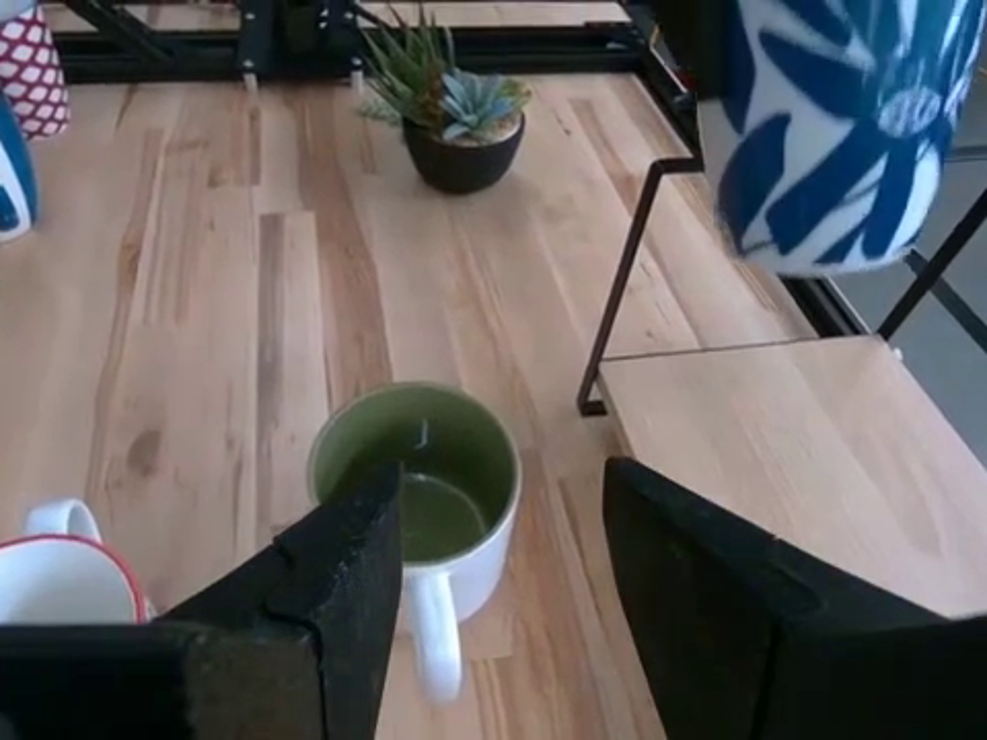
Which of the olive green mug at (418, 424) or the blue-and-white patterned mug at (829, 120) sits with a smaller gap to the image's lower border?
The olive green mug.
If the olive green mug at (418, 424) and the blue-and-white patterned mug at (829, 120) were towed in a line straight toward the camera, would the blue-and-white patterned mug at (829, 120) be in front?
Yes.
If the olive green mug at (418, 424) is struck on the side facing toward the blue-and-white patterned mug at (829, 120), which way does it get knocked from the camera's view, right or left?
Left.
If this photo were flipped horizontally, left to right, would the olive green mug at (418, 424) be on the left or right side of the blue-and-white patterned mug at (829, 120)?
Right.
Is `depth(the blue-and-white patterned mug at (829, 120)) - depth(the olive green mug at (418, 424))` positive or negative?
Negative.
